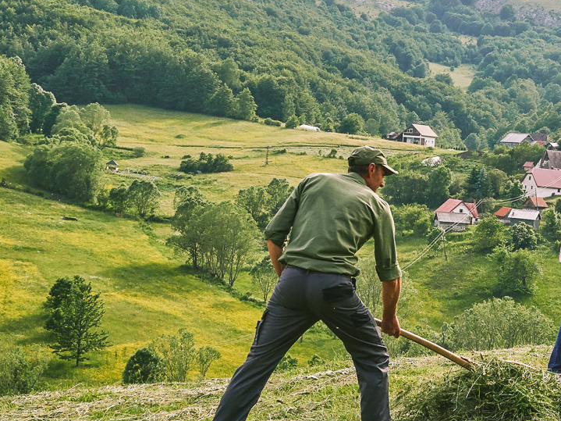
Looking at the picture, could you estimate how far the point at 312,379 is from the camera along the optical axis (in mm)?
9760

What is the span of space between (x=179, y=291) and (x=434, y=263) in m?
22.7

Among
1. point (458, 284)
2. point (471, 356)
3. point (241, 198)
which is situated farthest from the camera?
point (241, 198)

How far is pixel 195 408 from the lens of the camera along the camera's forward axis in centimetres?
884

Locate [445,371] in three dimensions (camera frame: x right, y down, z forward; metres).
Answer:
(2.10, 2.04, 9.16)

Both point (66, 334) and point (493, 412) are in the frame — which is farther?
point (66, 334)

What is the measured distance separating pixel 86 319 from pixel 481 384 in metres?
42.0

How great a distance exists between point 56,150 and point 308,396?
2946 inches

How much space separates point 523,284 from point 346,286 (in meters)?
56.7

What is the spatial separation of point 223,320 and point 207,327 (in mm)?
1717

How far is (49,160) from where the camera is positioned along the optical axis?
79036 mm

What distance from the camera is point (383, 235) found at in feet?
19.1

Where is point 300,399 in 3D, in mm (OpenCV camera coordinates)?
(271, 2132, 8559)

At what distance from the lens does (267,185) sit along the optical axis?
8025cm

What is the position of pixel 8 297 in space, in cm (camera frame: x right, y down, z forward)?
(-1688, 566, 5402)

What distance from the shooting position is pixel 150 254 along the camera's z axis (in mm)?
63917

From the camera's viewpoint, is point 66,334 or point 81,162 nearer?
point 66,334

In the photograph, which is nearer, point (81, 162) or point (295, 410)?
point (295, 410)

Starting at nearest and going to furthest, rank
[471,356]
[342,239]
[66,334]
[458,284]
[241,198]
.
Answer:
1. [342,239]
2. [471,356]
3. [66,334]
4. [458,284]
5. [241,198]

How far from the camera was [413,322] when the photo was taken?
49.9 metres

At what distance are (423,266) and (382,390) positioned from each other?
2380 inches

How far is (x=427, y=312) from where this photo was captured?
55308mm

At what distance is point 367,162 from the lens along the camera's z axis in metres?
6.24
